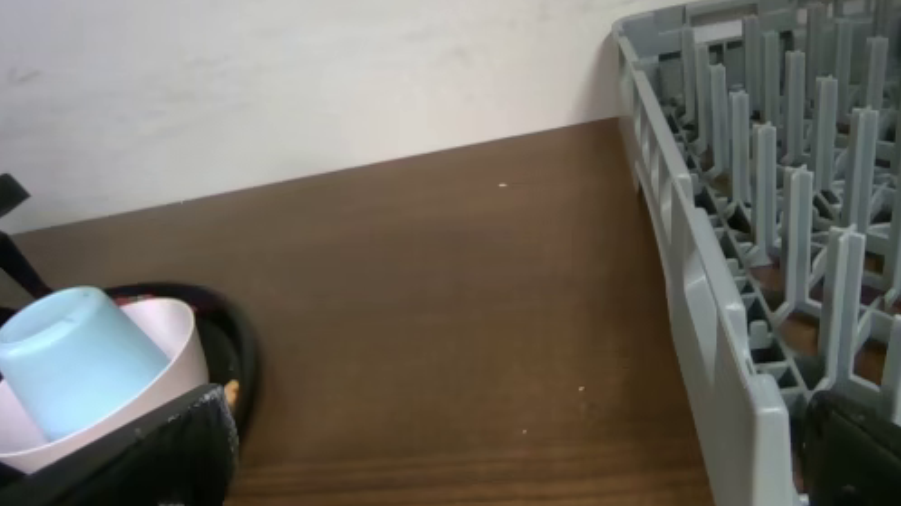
**Question:** To push the cup off the nearer of the photo's left and right edges, which side of it do I poke, right or left?
**Answer:** Right

**Question:** Suppose the picture is rotated 360 degrees. Which side of the gripper would the cup then be on, right or left?
**Answer:** Left

